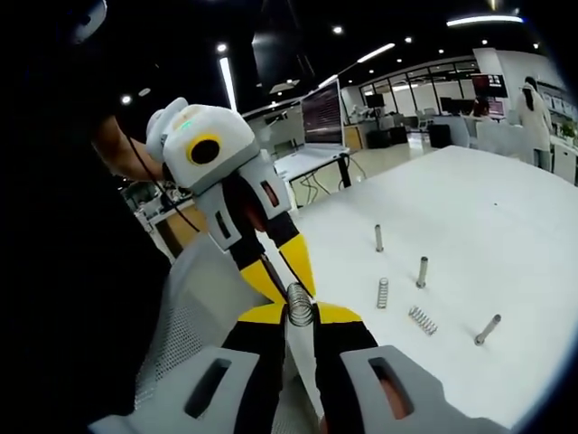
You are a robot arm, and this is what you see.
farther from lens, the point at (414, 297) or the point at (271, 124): the point at (271, 124)
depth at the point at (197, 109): 0.111 m
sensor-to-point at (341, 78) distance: 4.873 m
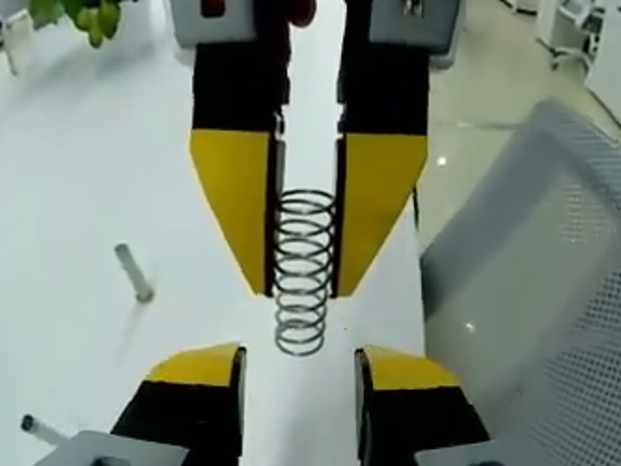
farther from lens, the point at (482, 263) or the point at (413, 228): the point at (413, 228)
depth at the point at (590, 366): 0.197 m
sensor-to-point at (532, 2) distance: 3.367 m
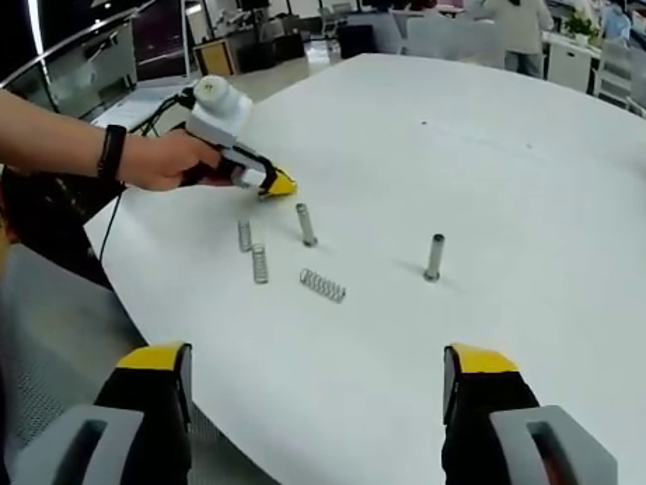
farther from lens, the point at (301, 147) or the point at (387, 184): the point at (301, 147)
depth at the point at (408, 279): 0.297 m
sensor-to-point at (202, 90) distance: 0.276 m
